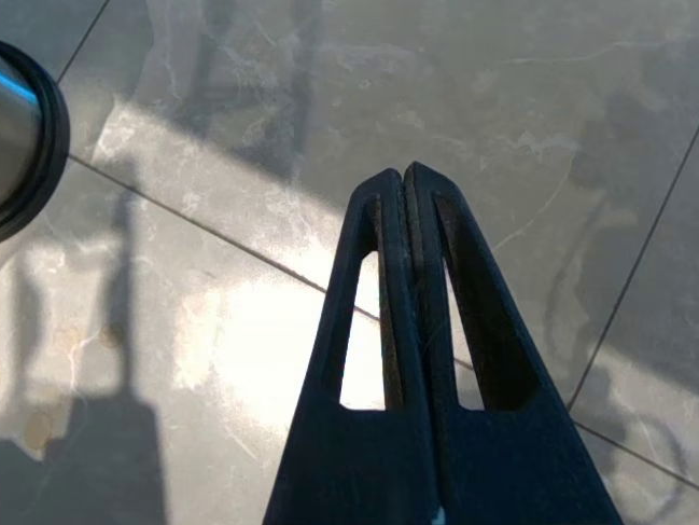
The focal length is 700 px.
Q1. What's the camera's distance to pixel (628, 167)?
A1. 63.7 centimetres.

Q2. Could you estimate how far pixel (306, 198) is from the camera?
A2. 65.9 centimetres.

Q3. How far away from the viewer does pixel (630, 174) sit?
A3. 63.5 centimetres.

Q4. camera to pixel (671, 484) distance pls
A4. 60.2 centimetres.

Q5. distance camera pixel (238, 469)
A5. 63.5 centimetres.

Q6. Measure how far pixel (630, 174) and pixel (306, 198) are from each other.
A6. 30.5 centimetres.

